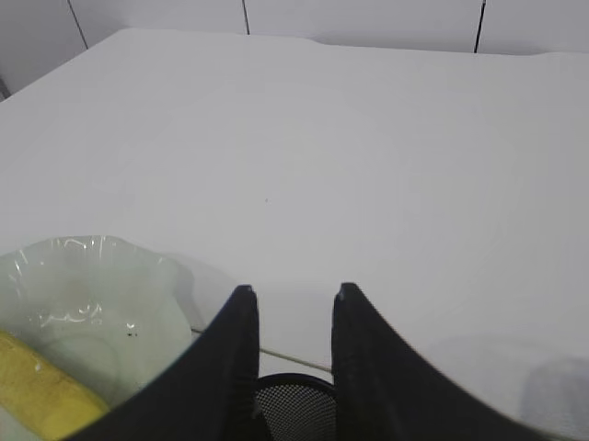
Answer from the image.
Which of pixel (33,211) or pixel (388,272) is the shorter distance from the camera?

pixel (388,272)

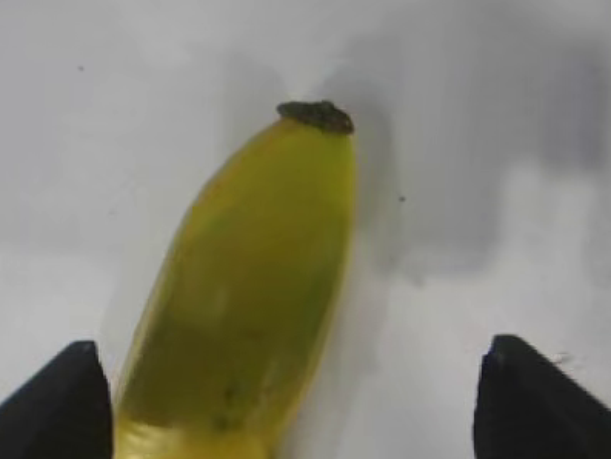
Which of pixel (363,144) or pixel (237,302) is the shorter distance from the camera?

pixel (237,302)

